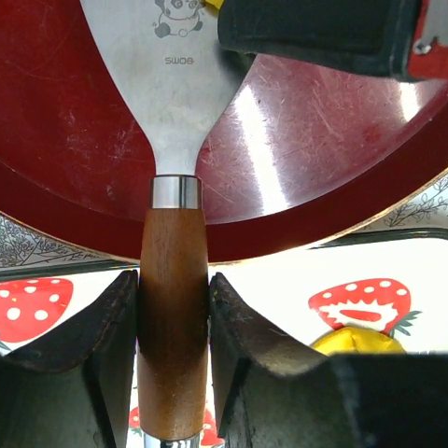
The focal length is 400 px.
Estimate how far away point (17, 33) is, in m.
0.170
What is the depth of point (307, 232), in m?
0.192
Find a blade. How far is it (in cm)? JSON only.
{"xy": [177, 77], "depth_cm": 12.3}
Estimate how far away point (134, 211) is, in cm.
20.7
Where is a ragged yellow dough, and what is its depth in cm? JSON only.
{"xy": [350, 340], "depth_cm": 24.1}
